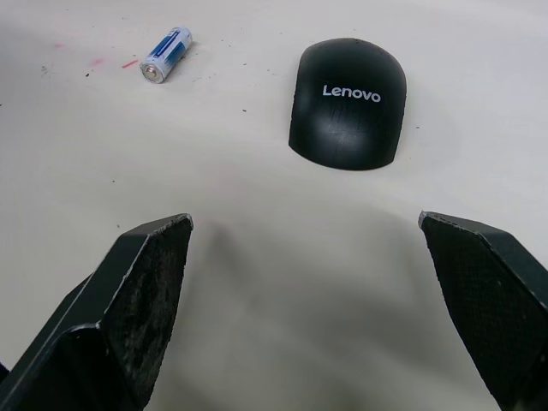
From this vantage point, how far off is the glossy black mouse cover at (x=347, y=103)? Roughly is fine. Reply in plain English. Seen from the camera, the glossy black mouse cover at (x=347, y=103) lies at a depth of 0.14 metres.
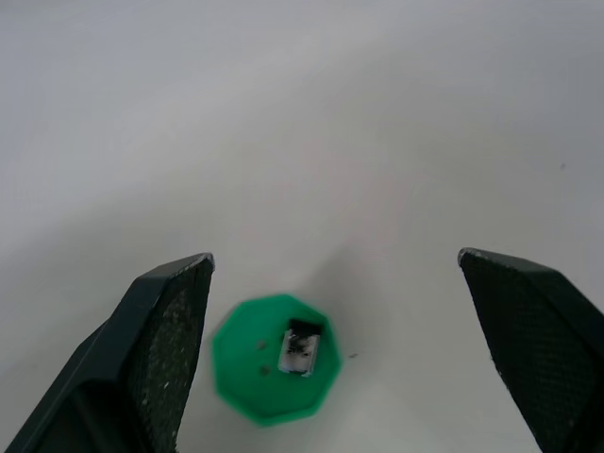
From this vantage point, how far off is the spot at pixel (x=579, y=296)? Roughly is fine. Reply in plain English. Seen from the camera, the spot at pixel (x=579, y=296) lies at a depth of 0.07 metres.
